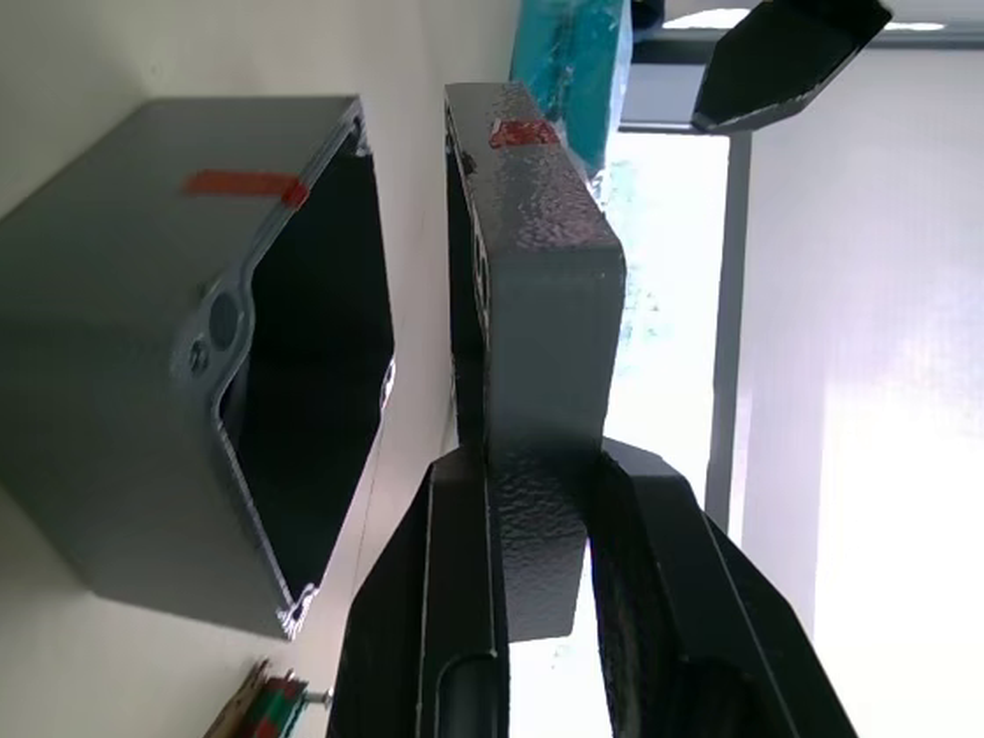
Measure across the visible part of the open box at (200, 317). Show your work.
Actual size: about 8.3 cm
Edges: (73, 160), (350, 501)
Apparent size = sqrt((350 - 73)^2 + (501 - 160)^2) = 439 px
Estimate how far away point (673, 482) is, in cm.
8.0
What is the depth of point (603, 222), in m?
0.082
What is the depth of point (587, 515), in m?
0.096
